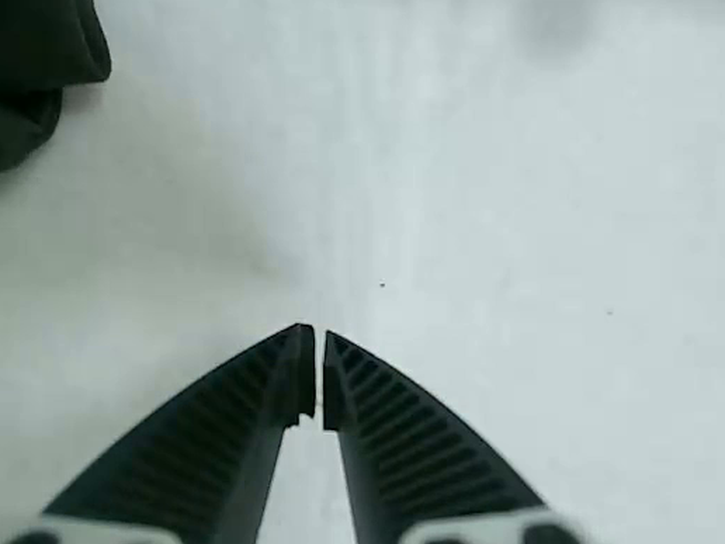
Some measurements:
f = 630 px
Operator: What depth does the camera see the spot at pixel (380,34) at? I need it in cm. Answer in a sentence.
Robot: It's roughly 13.8 centimetres from the lens.
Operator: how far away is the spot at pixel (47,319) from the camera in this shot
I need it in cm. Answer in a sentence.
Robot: It's 14.7 centimetres away.
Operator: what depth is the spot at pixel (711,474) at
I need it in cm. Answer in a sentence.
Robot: The spot at pixel (711,474) sits about 17.5 centimetres away.
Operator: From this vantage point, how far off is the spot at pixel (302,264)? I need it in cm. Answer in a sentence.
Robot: I'd say 14.9 centimetres.
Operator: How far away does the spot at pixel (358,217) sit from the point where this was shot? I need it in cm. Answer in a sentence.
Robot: That's 14.7 centimetres.
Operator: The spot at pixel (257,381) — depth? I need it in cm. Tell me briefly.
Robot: Roughly 11.1 centimetres.
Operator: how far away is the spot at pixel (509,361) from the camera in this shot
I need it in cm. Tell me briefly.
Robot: 16.0 centimetres from the camera.
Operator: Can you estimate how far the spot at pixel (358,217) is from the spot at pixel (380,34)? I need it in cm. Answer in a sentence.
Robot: The distance is about 4.1 centimetres.
